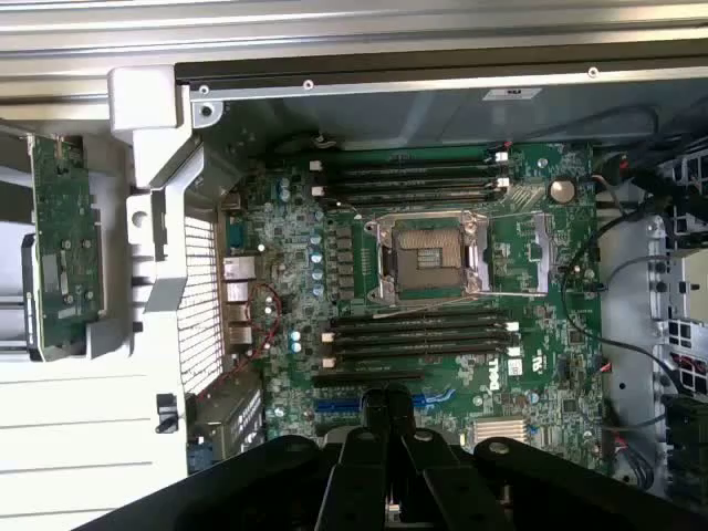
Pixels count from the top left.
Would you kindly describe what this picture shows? The picture shows an overhead view into an open Dell computer case with a green circuit board, memory slots, an open processor socket and cables, with a black gripper at the bottom edge and another green circuit card on the left.
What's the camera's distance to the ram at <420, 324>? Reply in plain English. Looks like 358 mm.
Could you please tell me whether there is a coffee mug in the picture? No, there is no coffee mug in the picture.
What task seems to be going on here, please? A gripper seems to be working on the assembly or disassembly of a computer.
